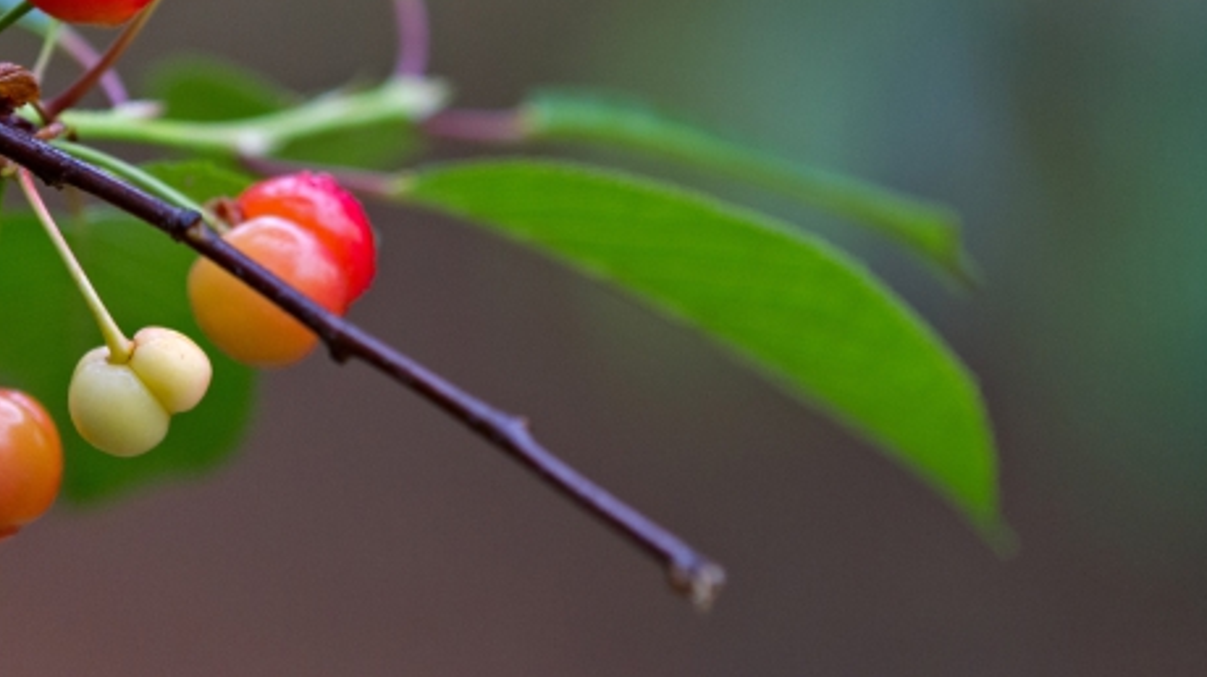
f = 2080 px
Question: How far away does the cherry cluster @ 153,368 sit from the point where this was shot?
Options: 0.287 m | 0.154 m | 0.082 m | 0.044 m
Answer: 0.154 m

Question: Estimate how far from the lens the pale yellow cherry @ 137,392 is.
Options: 0.153 m | 0.329 m
Answer: 0.153 m

Question: Does the gap between the lens and the spot at pixel 804,350 exceed 0.5 m?
Options: No | Yes
Answer: No

Question: Please tell me the depth of the spot at pixel 116,381 as seen from the camera.
Options: 0.153 m | 0.602 m | 0.304 m
Answer: 0.153 m

Question: Could you estimate how far the spot at pixel 945,455 is from the camera?
Options: 0.363 m | 0.564 m | 0.234 m
Answer: 0.234 m

Question: From where this photo was taken, how far away is the spot at pixel 670,245?
Options: 0.108 m | 0.224 m
Answer: 0.224 m

Question: If I drew a straight line from the spot at pixel 945,455 to the cherry cluster @ 153,368, how long would it be?
Options: 0.069 m | 0.113 m
Answer: 0.113 m

